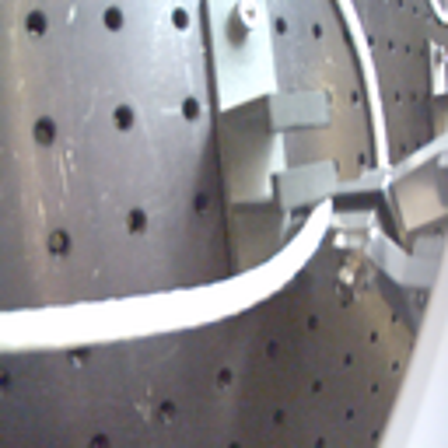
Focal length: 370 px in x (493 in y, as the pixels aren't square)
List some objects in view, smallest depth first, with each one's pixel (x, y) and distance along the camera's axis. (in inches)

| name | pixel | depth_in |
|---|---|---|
| gray metal bracket | [253, 117] | 4.4 |
| gray metal bracket | [299, 187] | 4.4 |

